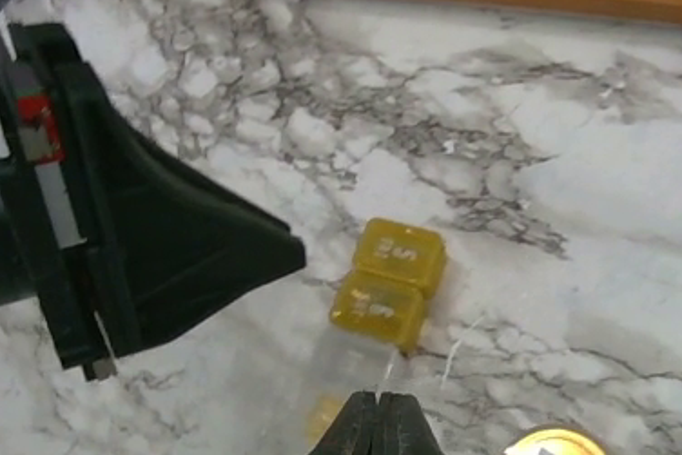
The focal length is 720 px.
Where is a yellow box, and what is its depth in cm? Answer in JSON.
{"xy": [407, 254], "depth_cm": 34.0}
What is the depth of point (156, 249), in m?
0.236
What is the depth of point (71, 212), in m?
0.213
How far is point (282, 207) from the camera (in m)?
0.396
